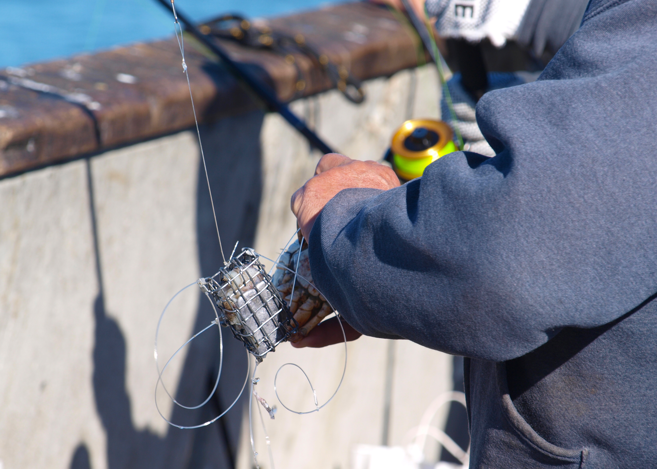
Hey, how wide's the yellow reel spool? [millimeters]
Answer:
65
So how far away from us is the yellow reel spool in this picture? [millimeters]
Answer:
877
